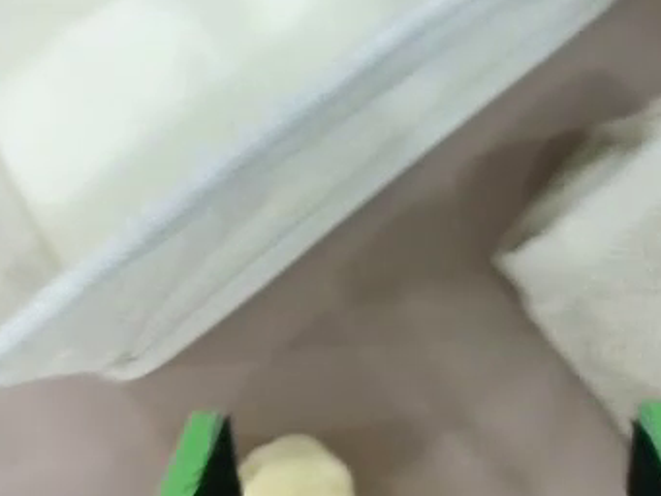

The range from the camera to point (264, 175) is 6.8 in.
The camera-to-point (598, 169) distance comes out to 8.4 in.
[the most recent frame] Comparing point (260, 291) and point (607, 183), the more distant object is point (260, 291).
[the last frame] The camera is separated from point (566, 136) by 10.7 in.
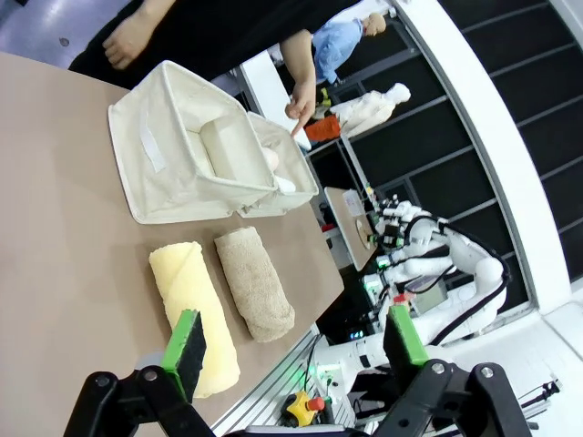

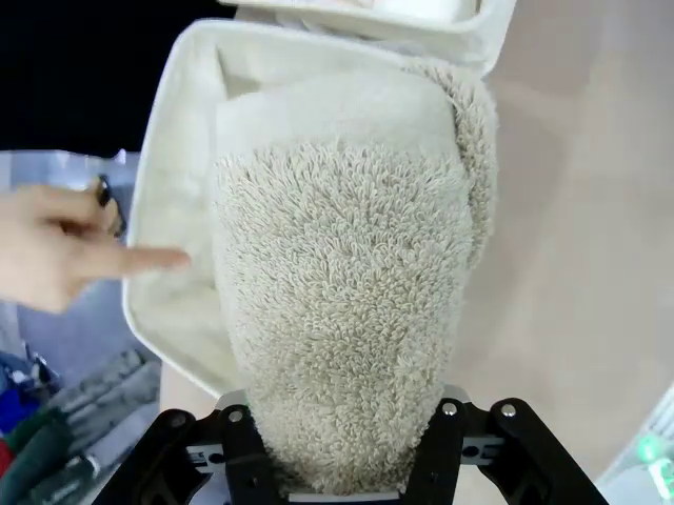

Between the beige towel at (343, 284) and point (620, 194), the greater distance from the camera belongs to point (620, 194).
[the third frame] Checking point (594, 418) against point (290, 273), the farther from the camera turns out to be point (594, 418).
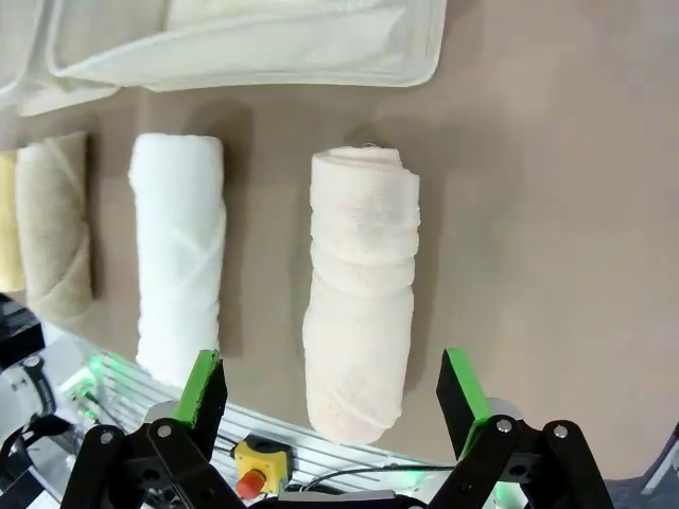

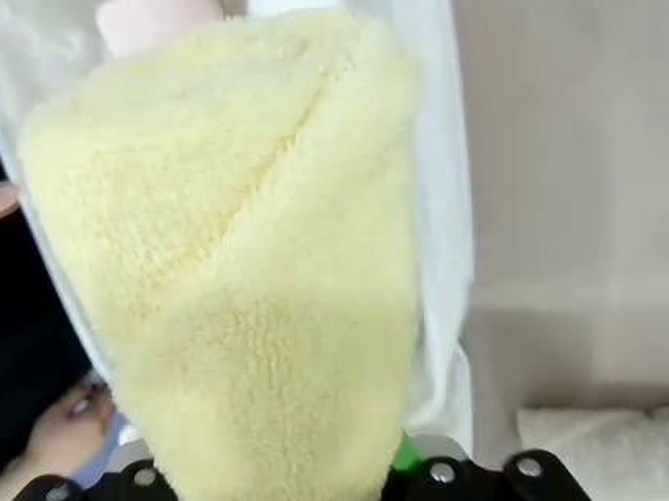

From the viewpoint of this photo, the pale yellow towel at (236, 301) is 3.5 in away.
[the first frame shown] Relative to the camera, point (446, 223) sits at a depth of 10.9 in.
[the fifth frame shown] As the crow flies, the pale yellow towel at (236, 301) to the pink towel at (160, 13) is 9.6 in.
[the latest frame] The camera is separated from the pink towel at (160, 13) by 10.9 in.
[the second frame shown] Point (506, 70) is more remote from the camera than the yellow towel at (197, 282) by 106.6 in.
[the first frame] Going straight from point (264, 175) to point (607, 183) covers 4.0 in.
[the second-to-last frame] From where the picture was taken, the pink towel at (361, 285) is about 9.3 in away.
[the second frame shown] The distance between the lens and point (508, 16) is 117.2 in.
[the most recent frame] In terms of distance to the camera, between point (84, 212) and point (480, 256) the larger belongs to point (480, 256).
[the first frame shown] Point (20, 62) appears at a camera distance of 11.6 in.
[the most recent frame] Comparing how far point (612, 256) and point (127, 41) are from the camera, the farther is point (612, 256).
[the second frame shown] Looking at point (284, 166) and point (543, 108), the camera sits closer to point (284, 166).
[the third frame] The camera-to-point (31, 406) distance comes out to 70.7 in.
